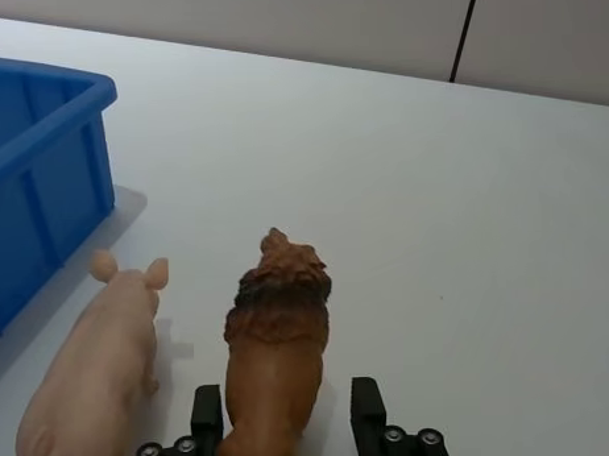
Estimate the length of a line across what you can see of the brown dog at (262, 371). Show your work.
True size ≈ 2.9 cm
Edges: (227, 369), (322, 375)
Apparent size = √((322 - 227)² + (375 - 369)²) = 95 px
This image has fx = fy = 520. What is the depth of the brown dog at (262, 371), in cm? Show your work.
Depth = focal length · true size / apparent size = 520 · 2.9 / 95 = 15.9 cm
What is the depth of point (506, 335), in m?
0.247
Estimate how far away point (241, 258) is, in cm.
28.2
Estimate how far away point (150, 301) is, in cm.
20.3
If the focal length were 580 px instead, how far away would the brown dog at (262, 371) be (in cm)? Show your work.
Depth = focal length · true size / apparent size = 580 · 2.9 / 95 = 17.7 cm
